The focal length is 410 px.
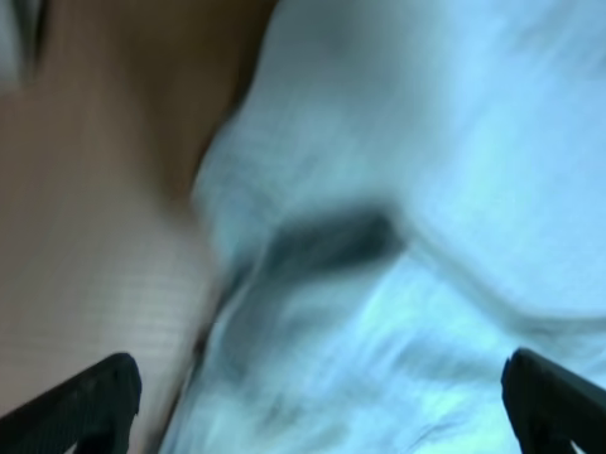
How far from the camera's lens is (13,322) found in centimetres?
19.0

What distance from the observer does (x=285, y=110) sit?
196mm

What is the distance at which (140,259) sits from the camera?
0.641ft

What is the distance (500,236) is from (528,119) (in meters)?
0.067

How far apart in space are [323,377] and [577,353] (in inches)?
6.72

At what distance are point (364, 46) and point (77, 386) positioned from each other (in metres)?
0.184

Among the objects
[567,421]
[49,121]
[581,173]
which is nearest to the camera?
[567,421]

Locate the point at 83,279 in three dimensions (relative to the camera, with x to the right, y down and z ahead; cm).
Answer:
(-10.0, 2.4, 19.2)

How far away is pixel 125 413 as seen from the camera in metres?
0.091

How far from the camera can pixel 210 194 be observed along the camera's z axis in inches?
7.73

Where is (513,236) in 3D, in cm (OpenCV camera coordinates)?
(12.2, 0.6, 23.2)

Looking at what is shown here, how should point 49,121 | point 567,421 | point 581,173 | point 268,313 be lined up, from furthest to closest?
point 581,173
point 268,313
point 49,121
point 567,421

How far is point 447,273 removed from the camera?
0.228 m

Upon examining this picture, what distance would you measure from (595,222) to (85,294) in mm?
287

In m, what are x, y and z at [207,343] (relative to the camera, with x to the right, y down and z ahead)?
(-0.048, 0.059, 0.208)

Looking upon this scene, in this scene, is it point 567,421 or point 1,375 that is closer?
point 567,421

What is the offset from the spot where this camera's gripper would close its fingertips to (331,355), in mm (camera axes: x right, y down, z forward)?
(12, 36, 127)

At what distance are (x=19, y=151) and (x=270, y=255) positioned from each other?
4.62 inches

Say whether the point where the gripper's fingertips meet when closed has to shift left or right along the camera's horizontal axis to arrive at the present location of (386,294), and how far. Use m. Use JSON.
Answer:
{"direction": "right", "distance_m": 0.042}

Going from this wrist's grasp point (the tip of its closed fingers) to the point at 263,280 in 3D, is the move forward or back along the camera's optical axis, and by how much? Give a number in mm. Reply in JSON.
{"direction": "forward", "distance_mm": 113}

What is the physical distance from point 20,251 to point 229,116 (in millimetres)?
110

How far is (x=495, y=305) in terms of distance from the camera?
238 mm

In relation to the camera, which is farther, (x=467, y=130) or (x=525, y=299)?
(x=525, y=299)

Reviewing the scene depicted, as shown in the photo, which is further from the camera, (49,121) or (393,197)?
(393,197)

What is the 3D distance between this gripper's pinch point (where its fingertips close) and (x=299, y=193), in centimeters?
12.0

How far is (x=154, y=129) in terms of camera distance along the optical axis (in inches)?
7.36

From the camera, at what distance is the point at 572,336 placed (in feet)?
0.831
